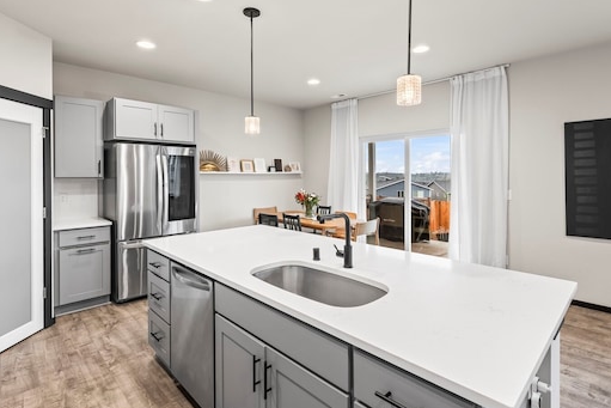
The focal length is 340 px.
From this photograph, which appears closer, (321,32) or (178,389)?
(178,389)

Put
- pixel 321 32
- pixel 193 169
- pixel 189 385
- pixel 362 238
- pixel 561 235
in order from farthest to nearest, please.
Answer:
pixel 362 238
pixel 193 169
pixel 561 235
pixel 321 32
pixel 189 385

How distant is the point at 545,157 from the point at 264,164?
4.15 meters

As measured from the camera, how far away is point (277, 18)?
2.80m

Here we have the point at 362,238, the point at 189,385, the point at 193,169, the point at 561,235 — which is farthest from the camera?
the point at 362,238

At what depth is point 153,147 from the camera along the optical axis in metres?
3.98

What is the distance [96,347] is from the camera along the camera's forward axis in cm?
293

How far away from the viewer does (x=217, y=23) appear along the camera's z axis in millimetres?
2880

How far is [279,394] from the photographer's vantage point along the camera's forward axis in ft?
4.74

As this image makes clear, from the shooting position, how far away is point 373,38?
3.23 meters

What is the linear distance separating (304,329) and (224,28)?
109 inches

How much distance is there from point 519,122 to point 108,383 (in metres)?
4.76

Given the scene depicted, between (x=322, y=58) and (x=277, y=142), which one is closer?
(x=322, y=58)

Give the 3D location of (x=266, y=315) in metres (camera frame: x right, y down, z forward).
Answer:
(-0.17, 0.48, 1.49)

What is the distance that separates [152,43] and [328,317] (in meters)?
3.35

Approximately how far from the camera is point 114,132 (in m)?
3.73

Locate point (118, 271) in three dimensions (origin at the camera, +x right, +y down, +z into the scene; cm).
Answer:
(-209, 74, 385)

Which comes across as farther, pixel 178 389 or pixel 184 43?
pixel 184 43

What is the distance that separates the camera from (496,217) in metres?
4.10

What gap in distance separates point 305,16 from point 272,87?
2355mm

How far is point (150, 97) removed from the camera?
461cm

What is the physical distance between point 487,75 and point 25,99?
4.95 meters

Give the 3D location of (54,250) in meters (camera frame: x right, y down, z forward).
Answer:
(-2.52, 0.46, 3.45)
